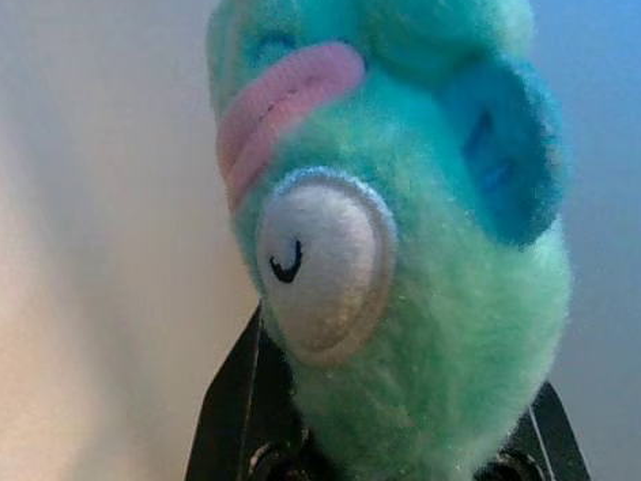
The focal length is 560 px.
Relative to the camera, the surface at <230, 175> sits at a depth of 71 mm.
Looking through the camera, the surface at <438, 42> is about 61 mm away.
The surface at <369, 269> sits 58 mm from the camera.
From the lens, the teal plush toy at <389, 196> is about 60 mm away.
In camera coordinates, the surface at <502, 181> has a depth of 59 mm.
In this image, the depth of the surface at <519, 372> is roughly 60 mm.
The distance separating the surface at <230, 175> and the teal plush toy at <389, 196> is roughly 23 mm.
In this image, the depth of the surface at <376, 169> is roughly 60 mm.
